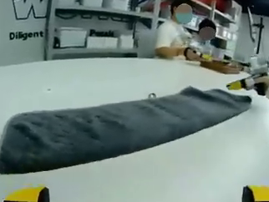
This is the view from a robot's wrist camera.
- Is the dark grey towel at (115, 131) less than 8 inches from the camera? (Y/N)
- N.
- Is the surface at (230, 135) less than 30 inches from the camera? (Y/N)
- Y.
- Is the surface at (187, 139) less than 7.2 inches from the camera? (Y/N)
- N.
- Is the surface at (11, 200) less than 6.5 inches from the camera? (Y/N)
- Y.
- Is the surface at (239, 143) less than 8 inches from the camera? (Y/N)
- N.
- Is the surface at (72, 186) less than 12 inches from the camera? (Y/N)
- Y.
